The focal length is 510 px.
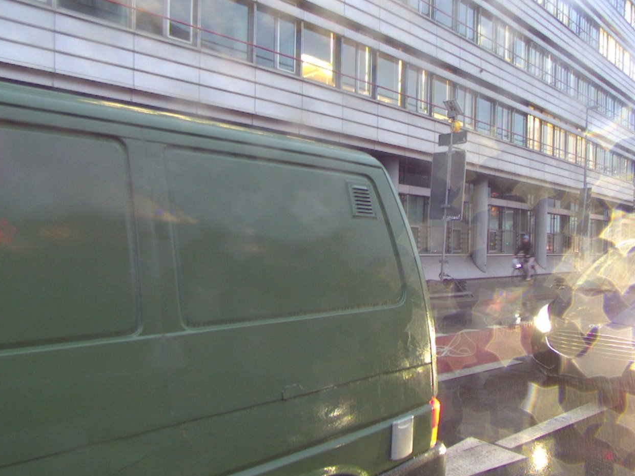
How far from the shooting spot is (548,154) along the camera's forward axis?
2384 centimetres

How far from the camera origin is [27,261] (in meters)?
1.12

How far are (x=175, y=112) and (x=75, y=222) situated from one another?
0.58m

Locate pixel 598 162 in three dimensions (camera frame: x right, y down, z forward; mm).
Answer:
(16193, -4201, 28880)

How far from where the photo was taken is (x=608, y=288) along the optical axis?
18.1 ft

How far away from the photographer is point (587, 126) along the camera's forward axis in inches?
1088

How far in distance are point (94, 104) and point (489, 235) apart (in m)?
23.0

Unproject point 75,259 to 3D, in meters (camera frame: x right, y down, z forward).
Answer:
(-0.60, 0.05, 1.28)

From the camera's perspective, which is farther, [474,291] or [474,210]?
[474,210]

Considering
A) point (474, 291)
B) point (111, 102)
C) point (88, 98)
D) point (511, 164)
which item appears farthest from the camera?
point (511, 164)

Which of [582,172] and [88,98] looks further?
[582,172]

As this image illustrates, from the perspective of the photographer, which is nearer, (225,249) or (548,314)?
(225,249)

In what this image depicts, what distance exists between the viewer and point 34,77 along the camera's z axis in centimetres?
134

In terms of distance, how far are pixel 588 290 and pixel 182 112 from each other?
17.4 ft

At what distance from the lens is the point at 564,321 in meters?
5.19

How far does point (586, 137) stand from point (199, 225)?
1211 inches

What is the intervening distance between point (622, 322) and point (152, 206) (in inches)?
192

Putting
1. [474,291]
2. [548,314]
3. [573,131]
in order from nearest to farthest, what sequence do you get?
[548,314] < [474,291] < [573,131]

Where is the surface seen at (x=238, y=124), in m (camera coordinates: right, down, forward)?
(-0.26, -0.36, 1.68)

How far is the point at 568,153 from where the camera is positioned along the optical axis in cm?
2596

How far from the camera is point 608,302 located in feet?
17.1

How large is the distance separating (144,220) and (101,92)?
16.5 inches

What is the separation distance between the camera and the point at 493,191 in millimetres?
23026
